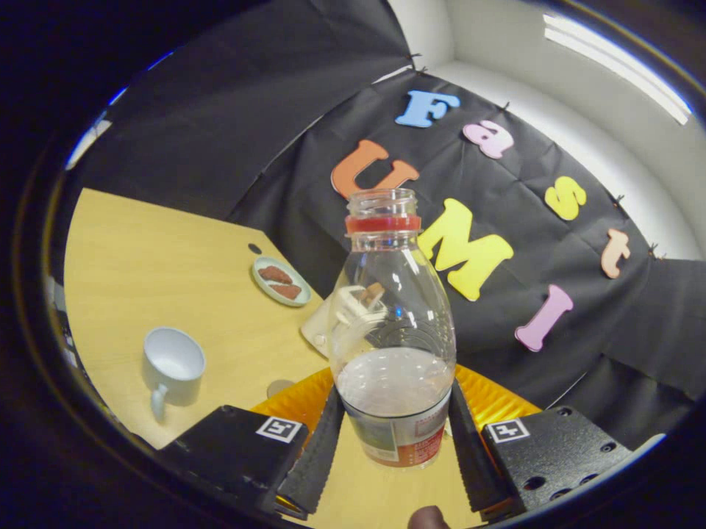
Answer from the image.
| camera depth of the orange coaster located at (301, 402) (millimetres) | 96 |
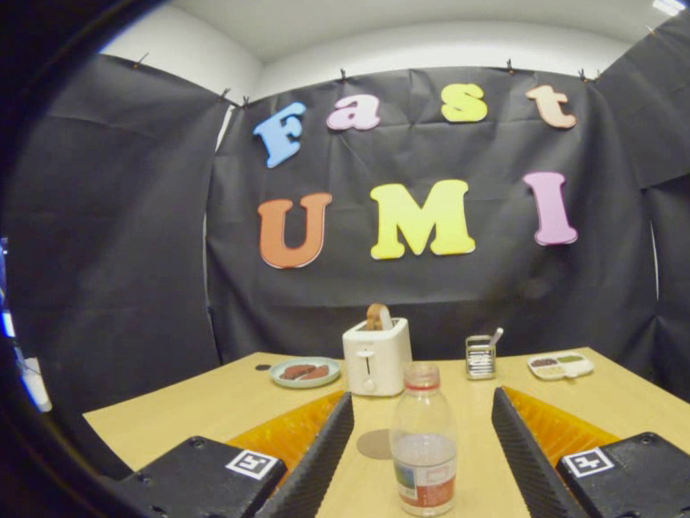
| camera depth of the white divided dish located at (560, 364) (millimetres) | 505 |
